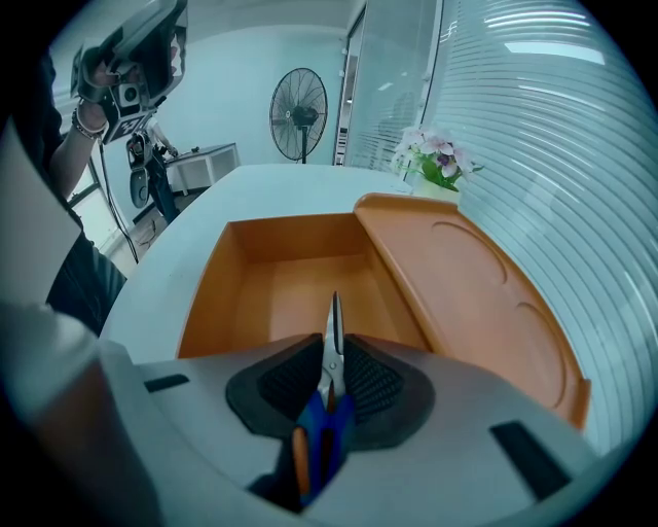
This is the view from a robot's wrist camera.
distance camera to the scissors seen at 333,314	0.117 meters
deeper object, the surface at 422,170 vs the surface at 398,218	the surface at 422,170
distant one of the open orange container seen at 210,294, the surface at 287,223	the surface at 287,223
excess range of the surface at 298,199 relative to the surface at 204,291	0.219 meters
